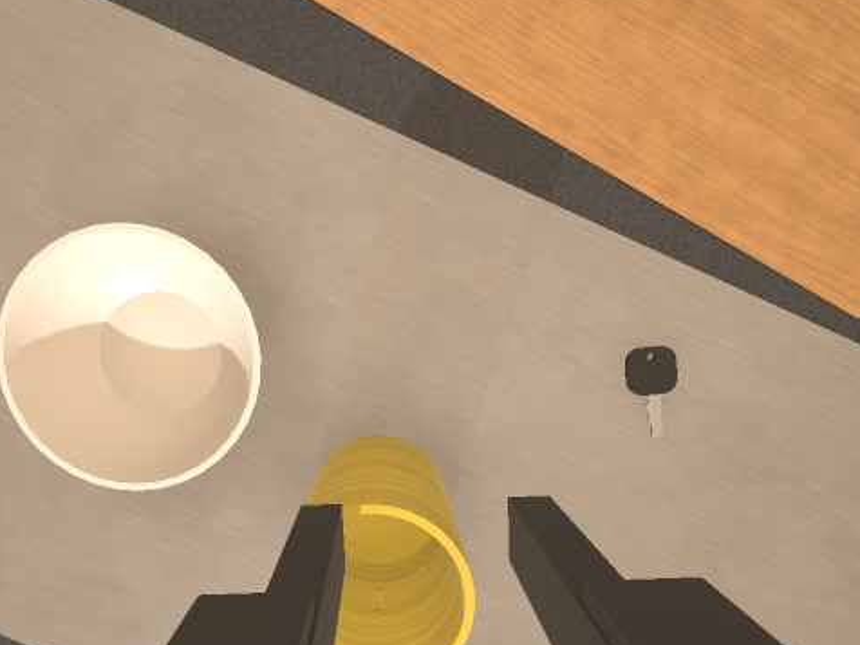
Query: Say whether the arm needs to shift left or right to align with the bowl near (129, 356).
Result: Left.
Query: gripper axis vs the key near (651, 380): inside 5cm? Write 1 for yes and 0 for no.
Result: 0
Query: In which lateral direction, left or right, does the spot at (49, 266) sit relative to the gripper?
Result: Left.
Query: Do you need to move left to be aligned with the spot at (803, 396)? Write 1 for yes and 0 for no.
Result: 0
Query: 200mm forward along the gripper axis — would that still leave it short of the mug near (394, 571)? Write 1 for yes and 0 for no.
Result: 0
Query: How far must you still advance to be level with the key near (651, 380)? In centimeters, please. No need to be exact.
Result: 8cm.
